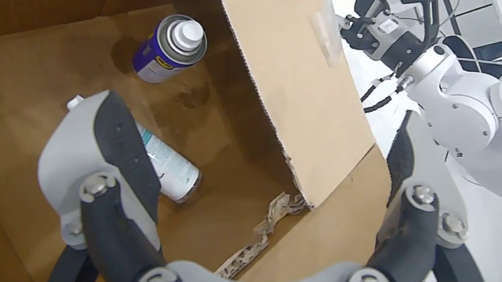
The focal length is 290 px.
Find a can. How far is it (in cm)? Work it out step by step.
Location: (177, 43)
Edge pixels: (155, 29), (182, 69)
Size in the image = √((182 - 155)² + (69 - 29)²) = 48 px
Physical size ≈ 3.9 cm
Distance = focal length × physical size / size in the image = 290 × 3.9 / 48 = 23.6 cm
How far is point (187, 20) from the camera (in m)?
0.244
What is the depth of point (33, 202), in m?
0.237
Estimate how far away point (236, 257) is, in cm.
18.7
